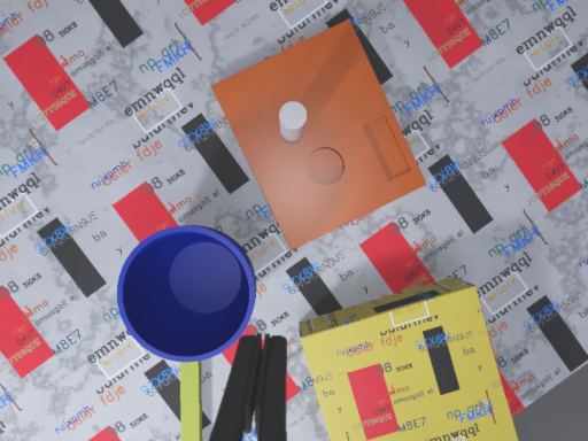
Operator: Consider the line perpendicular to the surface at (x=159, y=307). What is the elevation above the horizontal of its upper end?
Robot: around 17°
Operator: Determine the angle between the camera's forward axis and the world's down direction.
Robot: around 2°
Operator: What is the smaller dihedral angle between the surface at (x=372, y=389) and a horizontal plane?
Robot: around 0°
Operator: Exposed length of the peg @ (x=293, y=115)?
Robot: around 6.1 cm
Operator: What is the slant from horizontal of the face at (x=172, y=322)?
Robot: around 74°
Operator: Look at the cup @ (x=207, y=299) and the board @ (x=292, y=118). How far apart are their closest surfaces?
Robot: around 3.6 cm
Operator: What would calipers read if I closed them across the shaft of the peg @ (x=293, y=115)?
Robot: around 1.9 cm
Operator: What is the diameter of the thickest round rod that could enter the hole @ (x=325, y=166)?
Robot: around 3.2 cm
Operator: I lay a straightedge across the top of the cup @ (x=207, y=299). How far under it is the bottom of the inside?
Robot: around 6.3 cm
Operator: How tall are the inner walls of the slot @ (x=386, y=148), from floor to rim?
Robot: around 0.4 cm
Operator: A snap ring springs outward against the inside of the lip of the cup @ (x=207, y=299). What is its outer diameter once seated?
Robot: around 8.7 cm
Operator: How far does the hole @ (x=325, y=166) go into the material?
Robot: around 0.8 cm
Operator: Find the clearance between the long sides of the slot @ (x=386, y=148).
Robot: around 2.1 cm
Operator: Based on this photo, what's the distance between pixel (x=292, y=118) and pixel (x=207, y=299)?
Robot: around 16.9 cm
